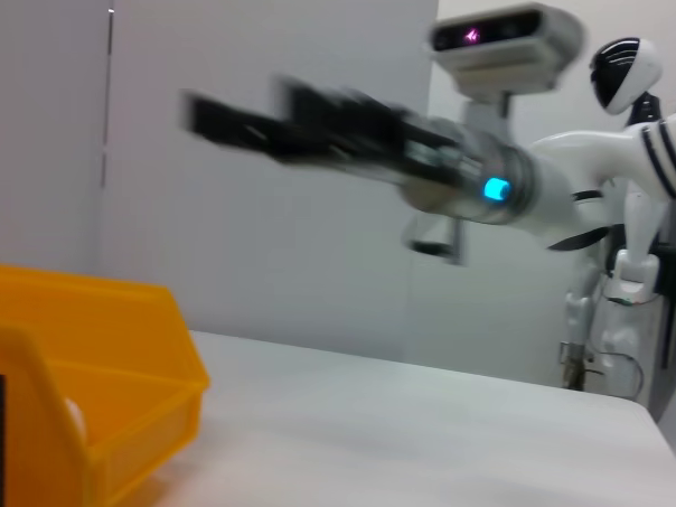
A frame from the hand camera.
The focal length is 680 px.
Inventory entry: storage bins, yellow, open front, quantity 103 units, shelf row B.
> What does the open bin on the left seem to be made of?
Molded plastic
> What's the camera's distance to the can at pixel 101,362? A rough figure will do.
459 mm
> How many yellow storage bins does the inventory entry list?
The entry lists 103 units of yellow storage bins.
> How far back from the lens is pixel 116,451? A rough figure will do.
348 mm
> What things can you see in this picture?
There is a white and black robot with an arm and gripper, an orange-yellow bin, a white table and pale wall panels.
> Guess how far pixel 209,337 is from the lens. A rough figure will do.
808 mm
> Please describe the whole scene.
A white robot with a black-faced head stands beyond a white table, with its arm reaching across the view and a blue light glowing near the wrist. An orange-yellow bin sits on the left with something white partly visible inside. The background is plain, pale panels, and the arm and gripper look blurred.
